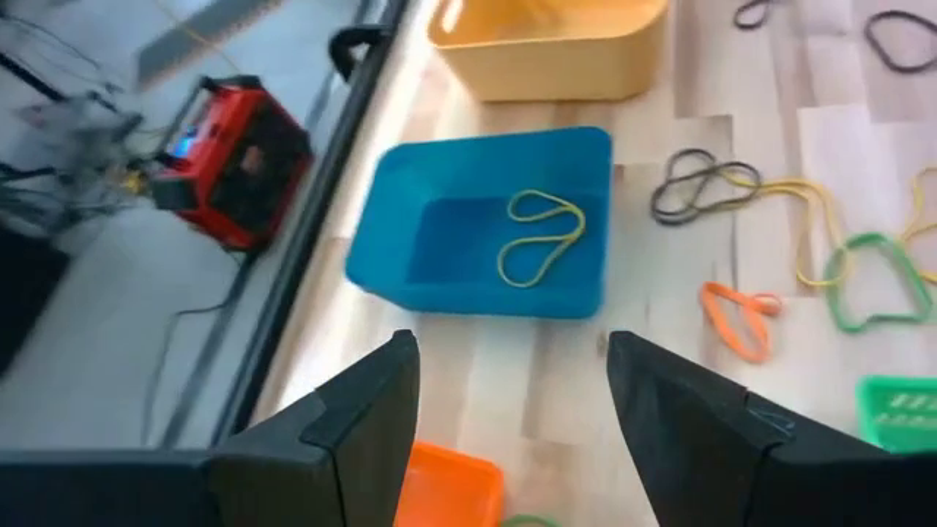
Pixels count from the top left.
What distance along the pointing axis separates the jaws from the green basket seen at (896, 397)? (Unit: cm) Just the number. 9.1
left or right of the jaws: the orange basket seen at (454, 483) left
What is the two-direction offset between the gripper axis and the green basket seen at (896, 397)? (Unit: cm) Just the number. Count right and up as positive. 18.8, -7.7
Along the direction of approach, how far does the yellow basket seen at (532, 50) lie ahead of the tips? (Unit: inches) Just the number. 12.5
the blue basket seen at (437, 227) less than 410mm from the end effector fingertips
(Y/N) Y.
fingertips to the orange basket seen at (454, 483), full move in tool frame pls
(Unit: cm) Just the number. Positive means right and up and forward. -2.3, -18.4, 14.7
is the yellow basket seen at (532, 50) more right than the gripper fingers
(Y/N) Y.
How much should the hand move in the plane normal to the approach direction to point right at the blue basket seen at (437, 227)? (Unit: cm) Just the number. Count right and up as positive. -4.3, -5.4
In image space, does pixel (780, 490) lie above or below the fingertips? Below.
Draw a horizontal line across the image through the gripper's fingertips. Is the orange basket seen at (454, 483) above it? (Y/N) N.
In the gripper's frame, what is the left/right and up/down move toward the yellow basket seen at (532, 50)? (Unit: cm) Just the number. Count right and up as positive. 3.6, 9.0
